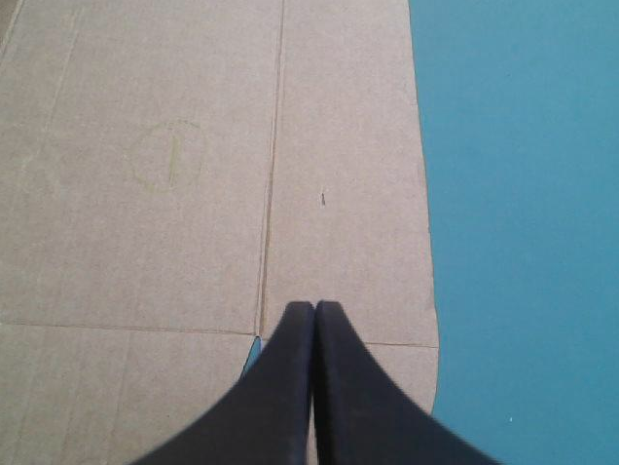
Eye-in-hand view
Question: Would the surface at x=137, y=406 be more than 12 cm from the camera in this shot? Answer yes or no.
Answer: Yes

Question: The surface at x=475, y=193 and the surface at x=545, y=425: which one is nearer to the camera?
Answer: The surface at x=545, y=425

Question: Compute the norm of the vector from the surface at x=87, y=289 to the surface at x=414, y=373. Answer in centimetres.
Answer: 18.6 cm

Question: Does the camera see the surface at x=329, y=336 from a shorter distance than the surface at x=605, y=431? Answer yes or no.
Answer: Yes

Question: Tell me the distance between the camera and the surface at x=87, y=289. Answer in centimetres.
Answer: 27.2 cm

Question: The surface at x=414, y=373 is how far from the camera (centimetres)?
Answer: 26.5 cm

